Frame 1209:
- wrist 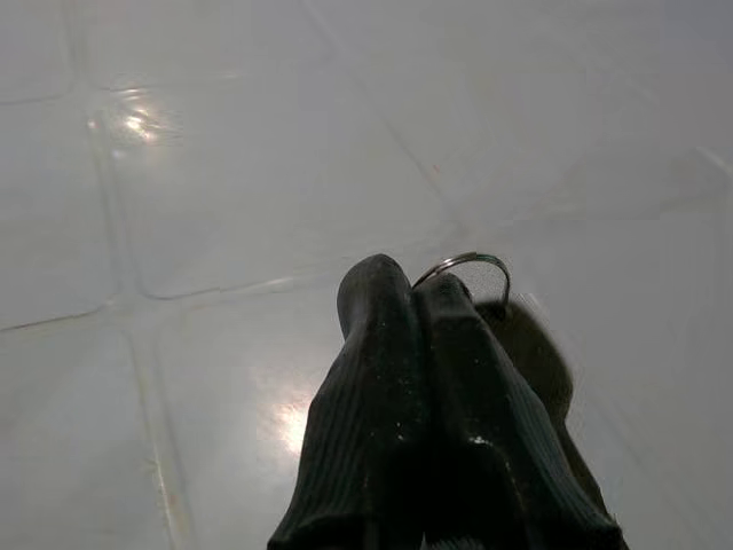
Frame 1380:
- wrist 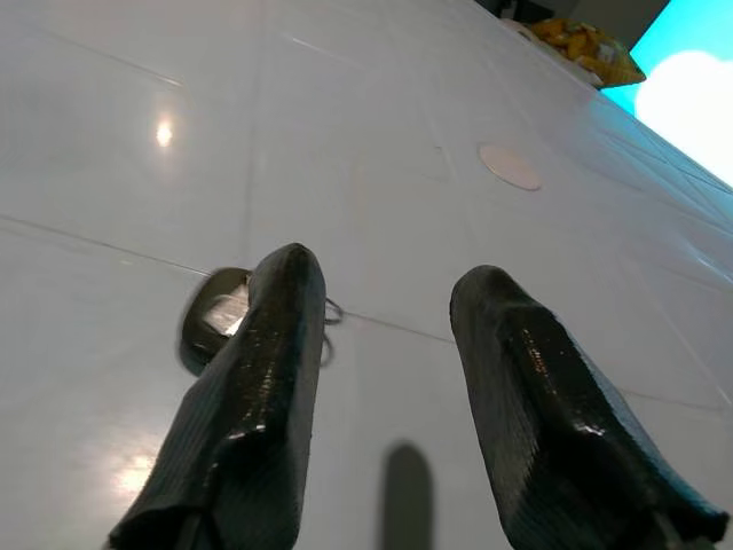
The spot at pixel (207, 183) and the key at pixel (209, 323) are 7.3 centimetres apart.
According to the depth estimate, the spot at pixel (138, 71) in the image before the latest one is 19.6 centimetres from the camera.
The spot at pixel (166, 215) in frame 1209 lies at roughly 14.7 centimetres from the camera.
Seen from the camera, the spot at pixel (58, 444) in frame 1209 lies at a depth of 10.4 centimetres.
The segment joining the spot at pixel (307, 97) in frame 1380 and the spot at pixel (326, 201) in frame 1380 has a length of 8.9 centimetres.
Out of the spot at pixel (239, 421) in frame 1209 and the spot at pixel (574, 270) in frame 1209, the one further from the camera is the spot at pixel (574, 270) in frame 1209.
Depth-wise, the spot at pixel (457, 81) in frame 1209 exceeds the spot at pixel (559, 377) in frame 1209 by 8.8 centimetres.
